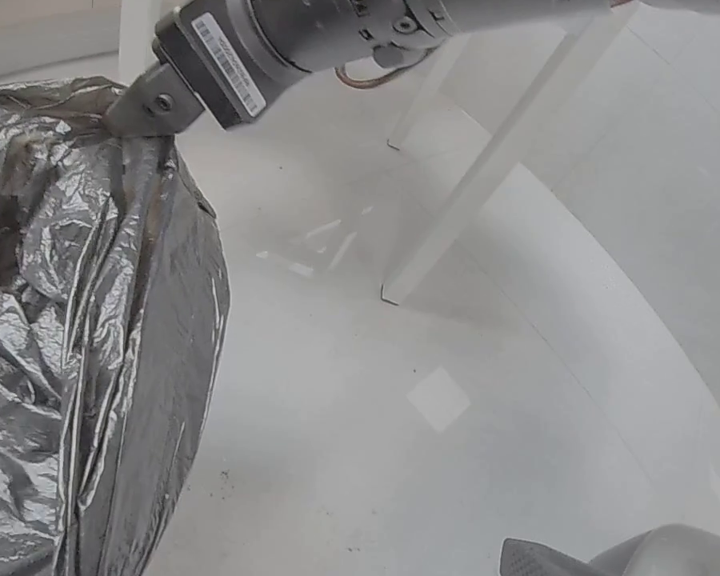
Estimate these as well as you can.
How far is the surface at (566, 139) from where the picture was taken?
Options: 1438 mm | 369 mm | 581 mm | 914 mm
914 mm
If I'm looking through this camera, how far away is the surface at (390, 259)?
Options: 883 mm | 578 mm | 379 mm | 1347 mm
578 mm
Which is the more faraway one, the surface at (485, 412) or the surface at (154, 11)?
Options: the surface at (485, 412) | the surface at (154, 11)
the surface at (485, 412)
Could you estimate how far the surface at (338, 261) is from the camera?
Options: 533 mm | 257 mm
533 mm
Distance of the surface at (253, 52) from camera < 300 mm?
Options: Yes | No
Yes
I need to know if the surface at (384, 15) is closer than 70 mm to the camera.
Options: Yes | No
No
